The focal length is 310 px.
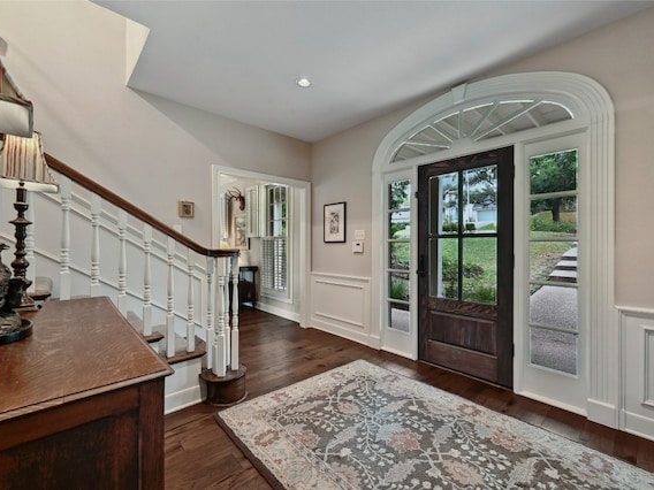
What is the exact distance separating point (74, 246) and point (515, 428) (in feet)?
11.8

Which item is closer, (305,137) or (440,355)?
(440,355)

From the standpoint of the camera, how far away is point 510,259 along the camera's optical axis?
7.89 feet

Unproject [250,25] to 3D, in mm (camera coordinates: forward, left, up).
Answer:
(2070, 504, 1465)

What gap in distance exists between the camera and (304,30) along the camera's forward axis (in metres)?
2.09

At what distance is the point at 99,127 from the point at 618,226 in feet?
13.5

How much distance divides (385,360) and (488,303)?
3.84 feet

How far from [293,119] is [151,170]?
1.57 meters

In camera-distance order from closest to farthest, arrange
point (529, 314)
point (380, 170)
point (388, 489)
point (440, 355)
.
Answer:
point (388, 489), point (529, 314), point (440, 355), point (380, 170)

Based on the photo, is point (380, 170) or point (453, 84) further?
point (380, 170)

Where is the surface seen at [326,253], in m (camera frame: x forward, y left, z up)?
(4.14, -0.01, -0.12)

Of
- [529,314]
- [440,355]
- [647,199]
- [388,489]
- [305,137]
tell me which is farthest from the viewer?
[305,137]

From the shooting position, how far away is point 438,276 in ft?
9.57

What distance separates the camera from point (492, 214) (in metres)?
2.53

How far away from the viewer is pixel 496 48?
2.17 m

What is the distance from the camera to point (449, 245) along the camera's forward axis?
282 centimetres

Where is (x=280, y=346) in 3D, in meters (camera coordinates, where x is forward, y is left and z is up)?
(3.52, 0.52, -1.16)

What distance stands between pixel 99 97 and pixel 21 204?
5.90ft

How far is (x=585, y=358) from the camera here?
6.67ft

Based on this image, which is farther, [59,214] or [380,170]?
[380,170]

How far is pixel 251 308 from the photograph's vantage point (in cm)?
562

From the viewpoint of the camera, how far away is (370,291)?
351cm

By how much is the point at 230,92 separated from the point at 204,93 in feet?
0.87
